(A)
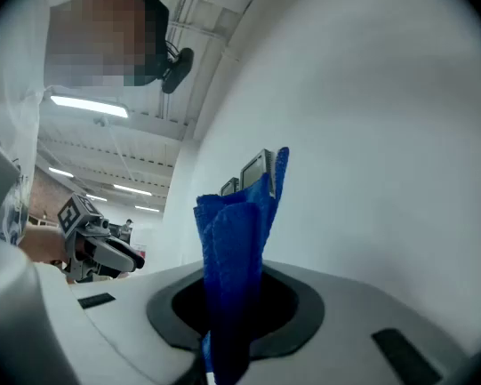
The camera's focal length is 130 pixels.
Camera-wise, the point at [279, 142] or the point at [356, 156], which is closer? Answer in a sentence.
The point at [356, 156] is closer to the camera.
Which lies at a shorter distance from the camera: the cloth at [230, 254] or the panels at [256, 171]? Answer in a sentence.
The cloth is nearer the lens.
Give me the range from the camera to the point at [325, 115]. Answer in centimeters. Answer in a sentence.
I'd estimate 13.1 cm.
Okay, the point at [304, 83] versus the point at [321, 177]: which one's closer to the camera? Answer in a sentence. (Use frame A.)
That would be the point at [321, 177].
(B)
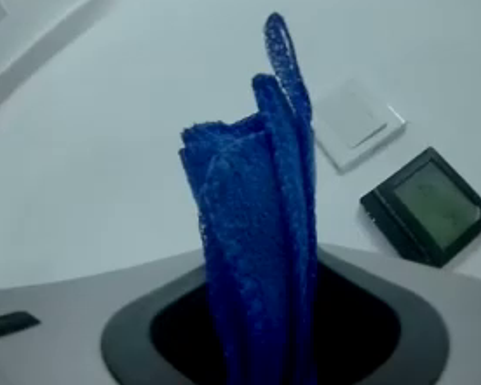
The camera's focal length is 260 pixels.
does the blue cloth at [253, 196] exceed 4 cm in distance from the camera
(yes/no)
yes
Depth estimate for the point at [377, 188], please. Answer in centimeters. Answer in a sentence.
It's about 21.6 cm away.
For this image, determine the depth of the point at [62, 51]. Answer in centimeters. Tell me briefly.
70.1 cm, roughly.
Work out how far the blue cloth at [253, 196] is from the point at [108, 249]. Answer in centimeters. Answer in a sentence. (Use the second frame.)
They're about 28.9 cm apart.
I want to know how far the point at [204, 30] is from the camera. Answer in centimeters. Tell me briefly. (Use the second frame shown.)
Depth: 42.1 cm.
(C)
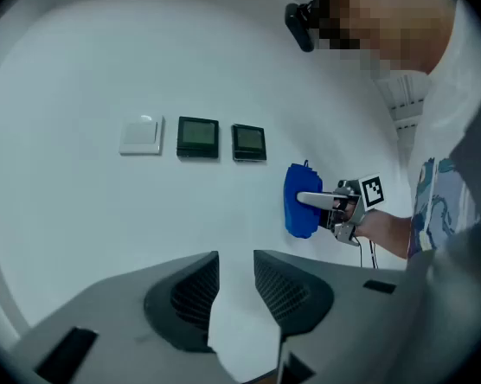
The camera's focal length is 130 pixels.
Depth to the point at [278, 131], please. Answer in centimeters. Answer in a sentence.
I'd say 34.0 cm.
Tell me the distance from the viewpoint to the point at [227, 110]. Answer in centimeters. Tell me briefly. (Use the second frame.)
32.6 cm from the camera.
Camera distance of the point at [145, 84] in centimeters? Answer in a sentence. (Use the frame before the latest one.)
The point at [145, 84] sits about 42.0 cm away.
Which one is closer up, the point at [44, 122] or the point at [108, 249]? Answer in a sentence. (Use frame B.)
The point at [108, 249] is nearer.
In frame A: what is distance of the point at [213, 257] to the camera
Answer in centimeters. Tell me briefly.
Estimated at 7.2 cm.
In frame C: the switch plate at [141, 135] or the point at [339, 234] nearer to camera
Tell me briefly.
The switch plate at [141, 135].
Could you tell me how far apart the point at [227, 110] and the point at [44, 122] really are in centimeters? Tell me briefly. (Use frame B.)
Approximately 46.1 cm.
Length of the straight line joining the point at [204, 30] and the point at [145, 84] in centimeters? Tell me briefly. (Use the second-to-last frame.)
Somewhere around 14.6 cm.
